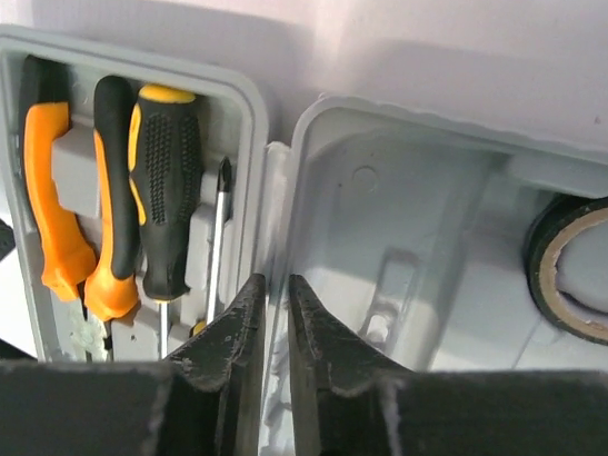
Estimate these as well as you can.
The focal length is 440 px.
For a person standing where the camera is and facing the same way, which hand, left or right, is farther from the case seen at [402, 210]?

Left.

Which vertical line of a 3x3 composition grid lies farther from the case seen at [402, 210]: right or left?

Left.

Should the operator aim the camera further right or left to push the screwdriver seen at [165, 142] out of the frame sooner?

Right.

Where would you grab the screwdriver seen at [165, 142], its left or right side, to pull it out toward the nearest side edge of the image?

Left.

